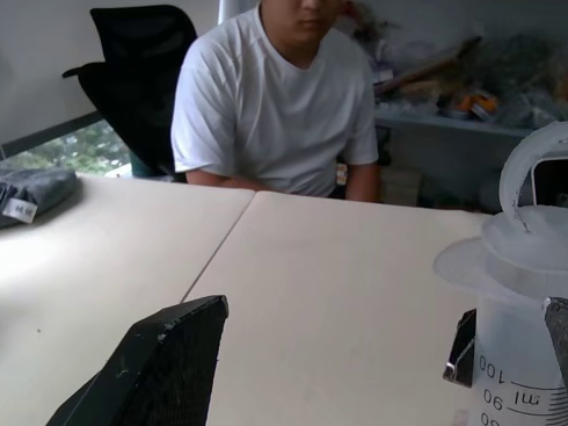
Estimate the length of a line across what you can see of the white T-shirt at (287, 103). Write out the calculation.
Physical span ~ 44.3 cm
Opposite edges: (178, 82), (374, 121)
Apparent span = sqrt((374 - 178)**2 + (121 - 82)**2) = 200 px
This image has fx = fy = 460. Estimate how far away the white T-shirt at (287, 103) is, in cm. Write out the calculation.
Distance from the camera = focal length * physical span / apparent span = 460 * 44.3 / 200 = 101.9 cm
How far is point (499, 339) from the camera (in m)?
0.135
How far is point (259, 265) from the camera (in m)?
0.558
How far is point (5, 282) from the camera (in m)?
0.497
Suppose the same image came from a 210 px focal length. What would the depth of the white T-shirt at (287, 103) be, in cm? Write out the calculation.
Distance from the camera = focal length * physical span / apparent span = 210 * 44.3 / 200 = 46.5 cm
